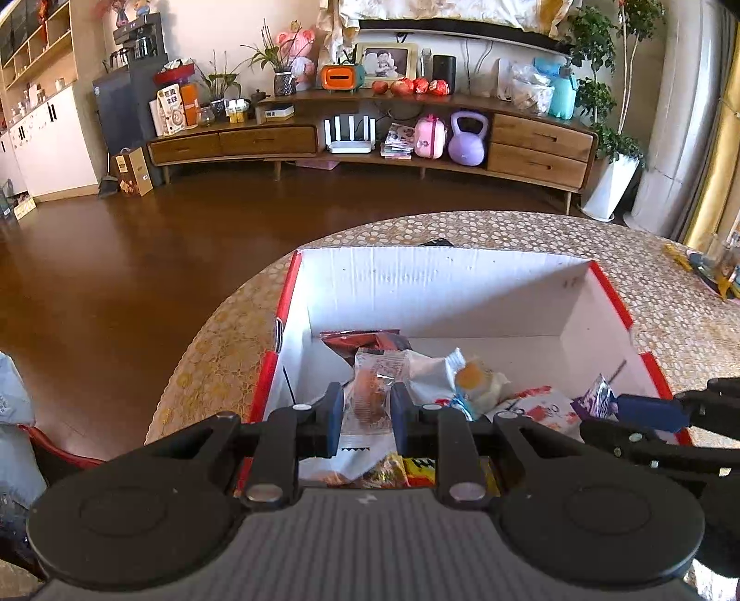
Measured from the camera, the farther of pixel (489, 337) and pixel (436, 63) is pixel (436, 63).
Between pixel (495, 150) and pixel (195, 382), the more distant from the lens is pixel (495, 150).
Pixel (286, 204) is more remote from the camera than pixel (319, 361) by 130 cm.
Pixel (286, 204) and pixel (489, 337) are 148 cm apart.
Relative to the camera, pixel (570, 218) sits at a depth of 55 cm.
Going straight from pixel (495, 150) to pixel (319, 361) covers 148 cm.
